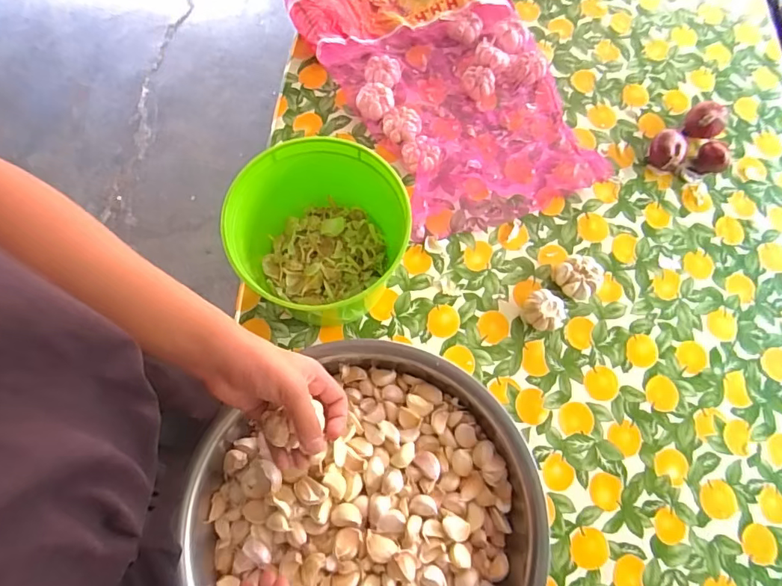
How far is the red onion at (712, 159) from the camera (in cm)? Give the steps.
Edges: (690, 160), (729, 160)
Physical size ≈ 6.2 cm
Size in pixels = 729 - 690 = 39 px
Focal length ≈ 490 px
Depth = focal length * physical size / size in pixels = 490 * 6.2 / 39 = 77.9 cm
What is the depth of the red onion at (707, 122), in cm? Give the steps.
Edges: (683, 120), (727, 120)
Physical size ≈ 7.0 cm
Size in pixels = 727 - 683 = 44 px
Depth = focal length * physical size / size in pixels = 490 * 7.0 / 44 = 78.0 cm
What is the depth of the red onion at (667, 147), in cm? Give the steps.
Edges: (667, 129), (667, 171)
Physical size ≈ 6.7 cm
Size in pixels = 171 - 129 = 42 px
Depth = focal length * physical size / size in pixels = 490 * 6.7 / 42 = 78.2 cm
